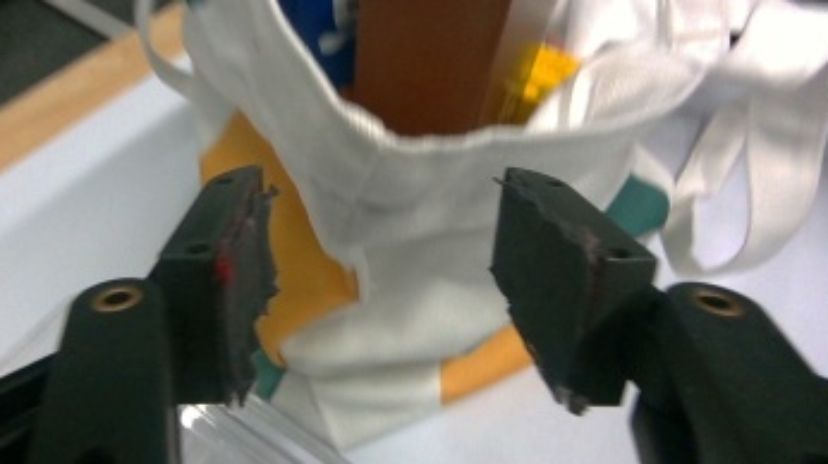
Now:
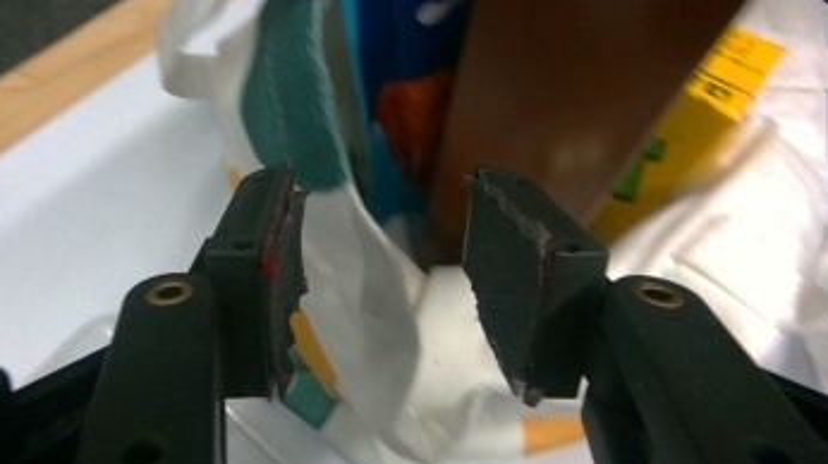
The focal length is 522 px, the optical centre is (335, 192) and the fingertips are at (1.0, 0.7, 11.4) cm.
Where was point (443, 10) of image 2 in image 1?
[338, 43]
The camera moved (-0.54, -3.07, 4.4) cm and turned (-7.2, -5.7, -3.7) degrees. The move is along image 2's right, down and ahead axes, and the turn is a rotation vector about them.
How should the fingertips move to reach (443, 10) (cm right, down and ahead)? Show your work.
In image 1: (338, 43)
Lens distortion: small
Corrected for the turn = (338, 43) rotated by (7.2, 5.7, 3.7) degrees = (404, -30)
Parallax in y = -30 - 10 = -40 px
Pixels from centre = -30 - 192 = -222 px
Depth = (focal length * move down - pixels from centre * move ahead) / parallax = (522 * (-3.07) - (-222) * 4.4) / (-40) = (-1602.54 - (-976.8)) / (-40) = -625.74 / (-40) = 15.6 cm
Right of the camera = (x - centre x) * depth / focal length = (443 - 335) * 15.6 / 522 = 3.2 cm
Down from the camera = (y - centre y) * depth / focal length = (10 - 192) * 15.6 / 522 = -5.4 cm
From the fingertips = (right, down, depth) - fingertips = (3.2, -5.4, 15.6) - (1.0, 0.7, 11.4) = (2.2, -6.1, 4.2) cm
Between the fingers? no
